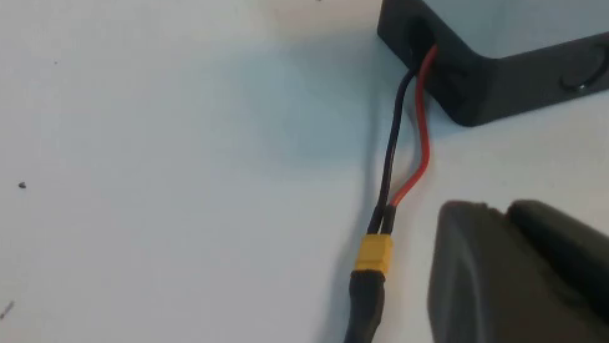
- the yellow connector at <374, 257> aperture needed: 1 cm
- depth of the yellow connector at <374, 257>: 25 cm
